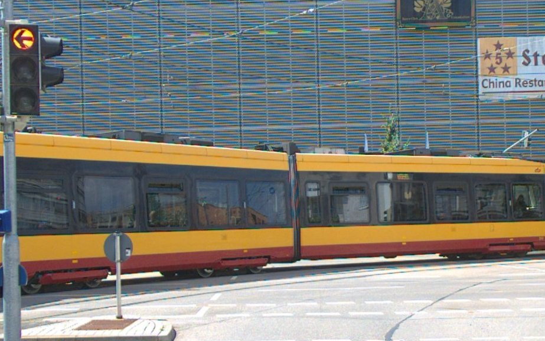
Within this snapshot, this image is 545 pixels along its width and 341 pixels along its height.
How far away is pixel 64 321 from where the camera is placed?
13.8 meters

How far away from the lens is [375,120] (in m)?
64.6

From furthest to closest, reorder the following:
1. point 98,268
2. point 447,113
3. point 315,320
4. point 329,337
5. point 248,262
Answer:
point 447,113 > point 248,262 > point 98,268 > point 315,320 > point 329,337

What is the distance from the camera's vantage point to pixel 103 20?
6621cm

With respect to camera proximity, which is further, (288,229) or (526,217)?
(526,217)

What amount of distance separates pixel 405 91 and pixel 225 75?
1230 centimetres

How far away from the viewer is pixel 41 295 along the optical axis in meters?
19.8

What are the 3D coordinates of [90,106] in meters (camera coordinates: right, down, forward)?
(-12.41, -4.10, 66.02)

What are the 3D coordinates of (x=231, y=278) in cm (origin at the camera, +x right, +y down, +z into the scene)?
(-103, 261, 2422)

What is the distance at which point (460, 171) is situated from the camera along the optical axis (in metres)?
31.5

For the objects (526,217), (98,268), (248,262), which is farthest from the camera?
(526,217)

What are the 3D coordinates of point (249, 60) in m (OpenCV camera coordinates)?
(-1.53, -7.10, 65.45)

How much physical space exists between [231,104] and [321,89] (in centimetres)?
616

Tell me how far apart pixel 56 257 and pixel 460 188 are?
17.8 metres

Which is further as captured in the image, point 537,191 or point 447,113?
point 447,113

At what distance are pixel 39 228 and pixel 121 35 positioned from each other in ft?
153

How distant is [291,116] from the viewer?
65009mm

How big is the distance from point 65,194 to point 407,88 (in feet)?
149

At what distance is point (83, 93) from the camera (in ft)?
217

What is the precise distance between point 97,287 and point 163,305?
6130 mm

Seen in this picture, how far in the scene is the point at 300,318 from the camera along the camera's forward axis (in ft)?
46.7

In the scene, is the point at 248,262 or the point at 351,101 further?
the point at 351,101

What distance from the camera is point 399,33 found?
64835 millimetres
